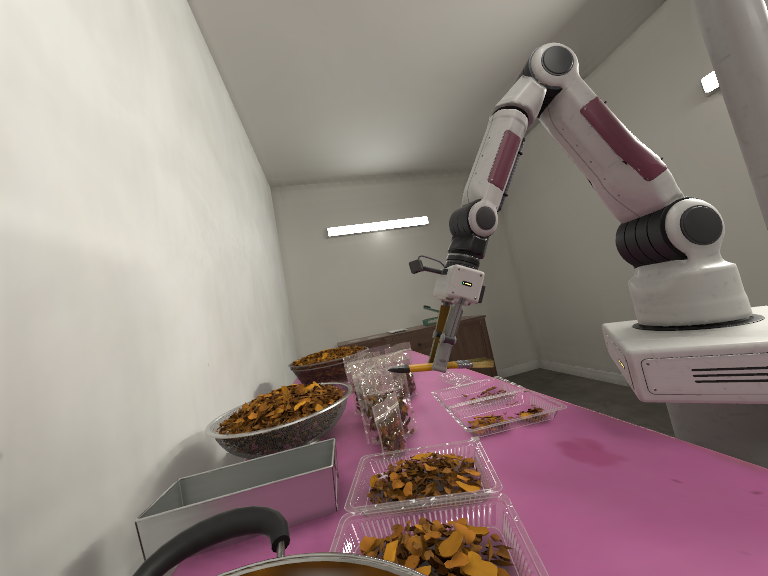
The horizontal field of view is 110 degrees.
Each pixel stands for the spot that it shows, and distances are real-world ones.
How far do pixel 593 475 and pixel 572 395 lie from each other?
2.50m

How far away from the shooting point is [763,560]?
23.3 centimetres

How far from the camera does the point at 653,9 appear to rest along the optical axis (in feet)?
5.73

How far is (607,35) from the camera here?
1875 mm

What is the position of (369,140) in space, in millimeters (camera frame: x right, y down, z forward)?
(-134, -1365, 2502)

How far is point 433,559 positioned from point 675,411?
1.843 ft

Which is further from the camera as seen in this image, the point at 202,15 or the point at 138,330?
the point at 202,15

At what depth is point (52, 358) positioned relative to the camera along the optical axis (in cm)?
38.7

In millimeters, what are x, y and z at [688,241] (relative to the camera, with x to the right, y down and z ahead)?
(531, -81, 472)

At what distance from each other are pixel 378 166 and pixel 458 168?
1077 mm

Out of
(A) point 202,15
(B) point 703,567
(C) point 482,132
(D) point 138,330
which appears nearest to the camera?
(B) point 703,567

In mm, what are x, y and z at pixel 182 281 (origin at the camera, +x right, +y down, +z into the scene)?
(-581, -19, 780)

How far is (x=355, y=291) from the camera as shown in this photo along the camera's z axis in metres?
3.00

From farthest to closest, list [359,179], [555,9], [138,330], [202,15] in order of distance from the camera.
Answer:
1. [359,179]
2. [555,9]
3. [202,15]
4. [138,330]

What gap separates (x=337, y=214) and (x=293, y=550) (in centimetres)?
300.1

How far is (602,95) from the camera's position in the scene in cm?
214.6

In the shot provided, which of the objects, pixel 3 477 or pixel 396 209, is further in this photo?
pixel 396 209

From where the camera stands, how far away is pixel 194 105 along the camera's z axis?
111.7cm

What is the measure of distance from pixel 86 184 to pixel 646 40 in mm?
3064

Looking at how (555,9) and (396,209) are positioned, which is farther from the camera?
(396,209)

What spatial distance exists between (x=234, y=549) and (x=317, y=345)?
8.373 feet

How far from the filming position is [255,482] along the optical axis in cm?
46.1

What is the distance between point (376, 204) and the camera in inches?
125.24
